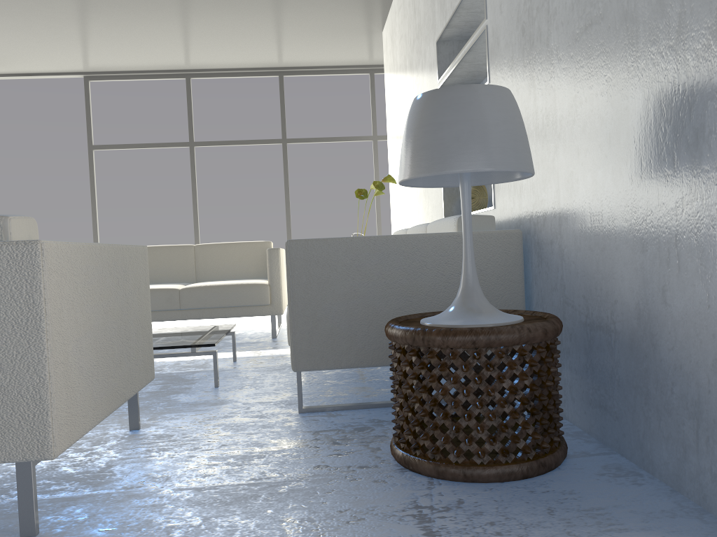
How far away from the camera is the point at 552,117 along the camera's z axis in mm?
1876

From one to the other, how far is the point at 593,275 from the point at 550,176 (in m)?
0.40

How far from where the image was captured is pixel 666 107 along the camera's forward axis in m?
1.29

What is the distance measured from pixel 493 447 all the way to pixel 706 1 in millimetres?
998

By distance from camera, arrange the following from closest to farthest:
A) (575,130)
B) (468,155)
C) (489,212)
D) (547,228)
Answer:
(468,155) → (575,130) → (547,228) → (489,212)

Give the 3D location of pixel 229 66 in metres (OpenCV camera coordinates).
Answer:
(-1.32, -2.07, 6.34)

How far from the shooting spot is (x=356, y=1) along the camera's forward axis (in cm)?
486

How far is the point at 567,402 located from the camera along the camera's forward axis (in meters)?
1.87

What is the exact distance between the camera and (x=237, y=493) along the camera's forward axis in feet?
4.67

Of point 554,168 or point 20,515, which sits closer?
point 20,515

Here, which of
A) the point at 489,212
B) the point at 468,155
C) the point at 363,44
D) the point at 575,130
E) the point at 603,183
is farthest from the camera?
the point at 363,44

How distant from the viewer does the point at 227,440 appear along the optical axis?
183 centimetres

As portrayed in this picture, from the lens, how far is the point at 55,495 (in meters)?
1.46

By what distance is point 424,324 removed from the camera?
1579mm

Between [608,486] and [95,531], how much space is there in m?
1.09

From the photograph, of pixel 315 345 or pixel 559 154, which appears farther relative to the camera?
pixel 315 345

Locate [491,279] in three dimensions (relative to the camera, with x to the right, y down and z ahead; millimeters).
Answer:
(450, 37, 2097)

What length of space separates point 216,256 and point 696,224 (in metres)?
3.79

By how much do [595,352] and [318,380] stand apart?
1.29m

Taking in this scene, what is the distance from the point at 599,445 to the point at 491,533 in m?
0.61

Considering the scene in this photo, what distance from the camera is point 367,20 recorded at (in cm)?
527

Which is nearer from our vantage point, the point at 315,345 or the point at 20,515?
the point at 20,515

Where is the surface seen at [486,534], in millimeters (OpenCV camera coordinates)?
(239, 498, 1160)
